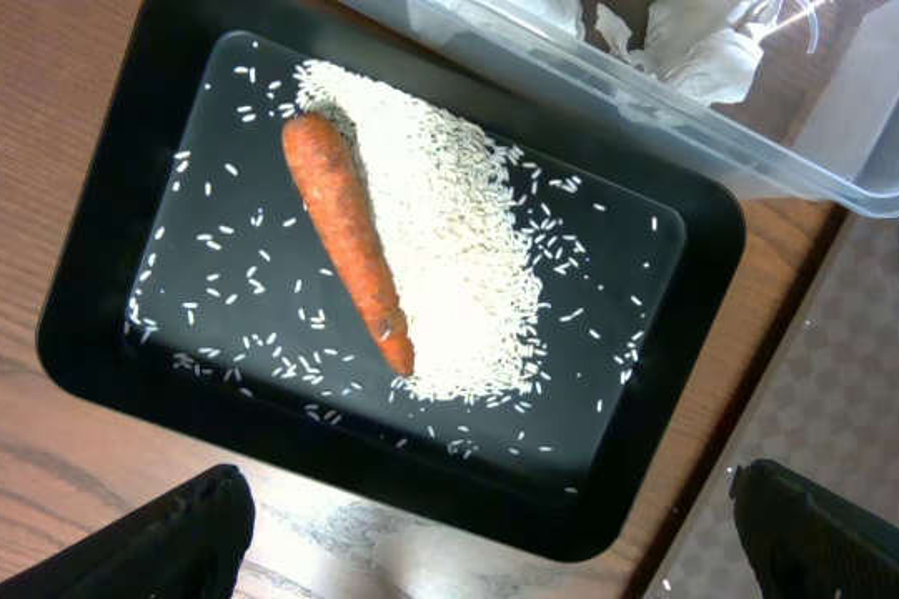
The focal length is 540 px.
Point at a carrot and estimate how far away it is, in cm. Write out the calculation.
Location: (315, 148)
Endpoints: (302, 117), (406, 375)
Apparent span = √((406 − 302)² + (375 − 117)²) = 278 px
Real span ≈ 12.8 cm
Depth = focal length × real span ÷ apparent span = 540 × 12.8 ÷ 278 = 24.9 cm
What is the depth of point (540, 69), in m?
0.214
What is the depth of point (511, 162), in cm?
26.7
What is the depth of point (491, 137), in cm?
26.5
